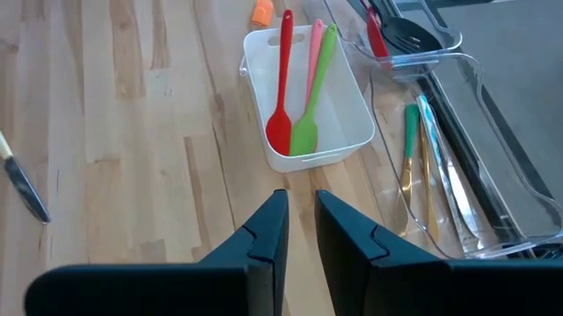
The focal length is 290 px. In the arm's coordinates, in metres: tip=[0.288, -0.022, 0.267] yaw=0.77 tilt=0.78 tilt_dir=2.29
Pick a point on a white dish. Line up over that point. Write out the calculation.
White dish: pixel (351, 132)
Where the gripper would land: (276, 258)
Offset right in the picture ≈ 0.104 m
Offset up in the picture ≈ 0.171 m
Picture right, in the arm's axes = (cos(yaw), sin(yaw)) = (cos(0.77), sin(0.77)) = (0.718, 0.696)
Picture up, in the arm's axes = (-sin(yaw), cos(yaw)) = (-0.696, 0.718)
Move = offset right * picture right + offset up * picture up = 0.104 * (0.718, 0.696) + 0.171 * (-0.696, 0.718) = (-0.044, 0.195) m
New position = tip + move = (0.288, -0.022) + (-0.044, 0.195) = (0.244, 0.173) m
Length of the move = sqrt((-0.044)^2 + 0.195^2) = 0.200 m
Lined up to begin with (within 0.02 m)? 0.200 >= 0.02, so no
